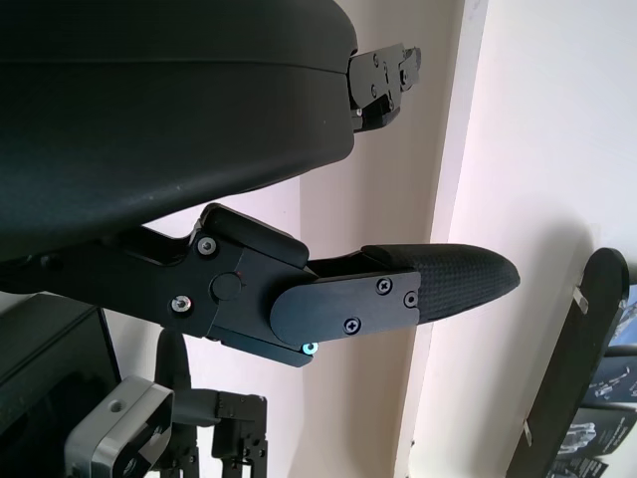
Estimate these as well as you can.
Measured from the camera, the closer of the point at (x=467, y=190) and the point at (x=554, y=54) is the point at (x=554, y=54).
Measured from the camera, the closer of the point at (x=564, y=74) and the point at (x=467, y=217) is the point at (x=564, y=74).
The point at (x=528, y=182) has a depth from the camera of 0.705 metres.
